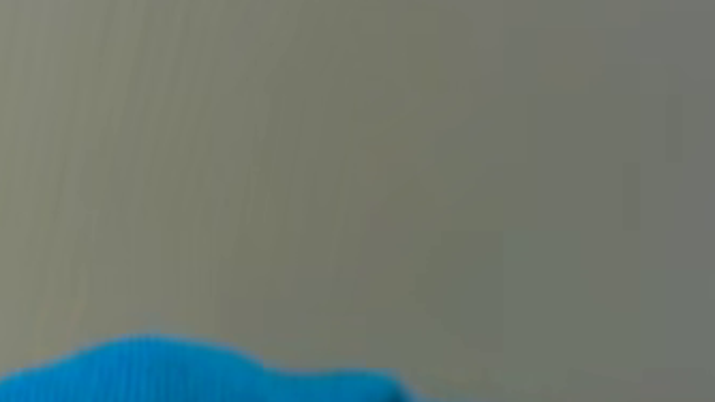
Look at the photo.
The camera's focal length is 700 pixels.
Q1. Is the separation between the spot at (294, 93) and the camera under 0.1 meters?
Options: No | Yes
A1. No

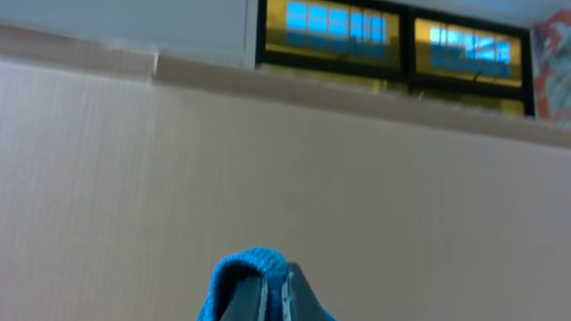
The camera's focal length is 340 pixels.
Q2. Is the separation between the spot at (338, 255) and the camera under 0.2 meters?
Options: No | Yes
A2. No

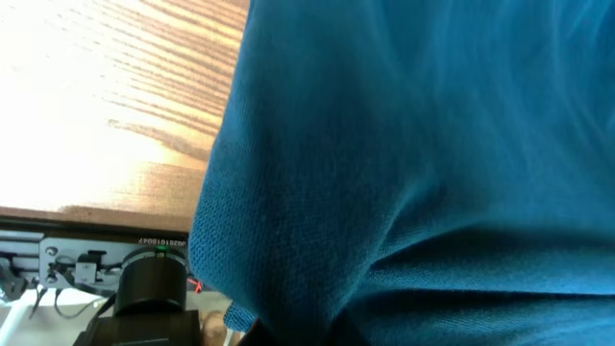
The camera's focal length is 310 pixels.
Q3. Is the separation between the spot at (187, 311) and the camera under 0.57 meters?
Options: No | Yes
A3. Yes

